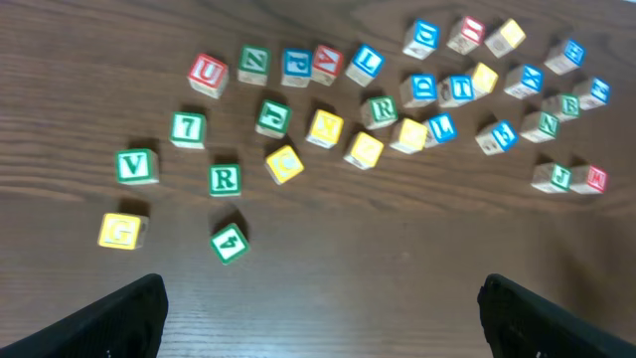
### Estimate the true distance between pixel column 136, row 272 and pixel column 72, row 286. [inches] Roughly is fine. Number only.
2

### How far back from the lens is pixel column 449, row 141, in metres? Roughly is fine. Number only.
0.42

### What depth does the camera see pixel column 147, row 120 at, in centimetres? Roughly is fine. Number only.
34

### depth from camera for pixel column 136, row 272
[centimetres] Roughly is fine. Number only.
32

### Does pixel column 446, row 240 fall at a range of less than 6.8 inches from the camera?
No.

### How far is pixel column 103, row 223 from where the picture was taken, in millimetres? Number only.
293

